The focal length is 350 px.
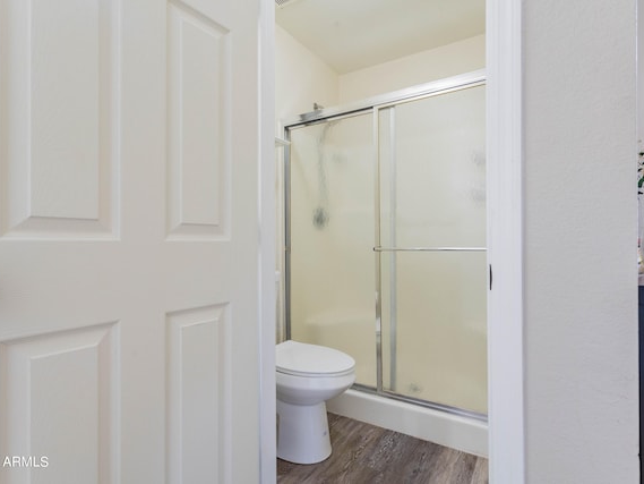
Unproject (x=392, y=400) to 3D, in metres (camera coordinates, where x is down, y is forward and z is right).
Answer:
(0.92, 2.01, 0.41)

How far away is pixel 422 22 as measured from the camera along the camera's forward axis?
7.45ft

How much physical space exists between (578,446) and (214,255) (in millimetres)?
983

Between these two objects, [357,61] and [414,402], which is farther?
[357,61]

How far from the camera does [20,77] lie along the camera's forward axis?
617 mm

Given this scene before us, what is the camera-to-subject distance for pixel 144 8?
2.59 ft

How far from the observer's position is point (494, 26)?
2.76 ft

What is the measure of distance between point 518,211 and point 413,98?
1.46m

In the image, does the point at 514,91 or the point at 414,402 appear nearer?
the point at 514,91

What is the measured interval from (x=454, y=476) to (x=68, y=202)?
5.87 ft

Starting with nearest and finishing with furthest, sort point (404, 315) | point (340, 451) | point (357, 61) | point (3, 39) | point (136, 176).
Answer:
1. point (3, 39)
2. point (136, 176)
3. point (340, 451)
4. point (404, 315)
5. point (357, 61)

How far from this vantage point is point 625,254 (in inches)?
28.6

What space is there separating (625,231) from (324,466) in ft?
5.05

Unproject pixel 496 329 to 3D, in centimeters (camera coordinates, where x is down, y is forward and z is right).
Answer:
(22, 85, 43)

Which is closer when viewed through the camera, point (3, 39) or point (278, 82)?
point (3, 39)

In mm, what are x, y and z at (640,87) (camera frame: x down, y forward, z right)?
(-550, 1217, 1136)

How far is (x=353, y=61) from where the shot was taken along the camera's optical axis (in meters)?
2.79

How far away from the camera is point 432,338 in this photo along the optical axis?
6.98ft

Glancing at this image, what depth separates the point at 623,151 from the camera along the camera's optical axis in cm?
73

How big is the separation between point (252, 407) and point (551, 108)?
1.12 m

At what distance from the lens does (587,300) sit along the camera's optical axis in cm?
76

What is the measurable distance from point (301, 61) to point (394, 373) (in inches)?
88.3

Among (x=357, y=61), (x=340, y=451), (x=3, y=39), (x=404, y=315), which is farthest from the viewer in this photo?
(x=357, y=61)
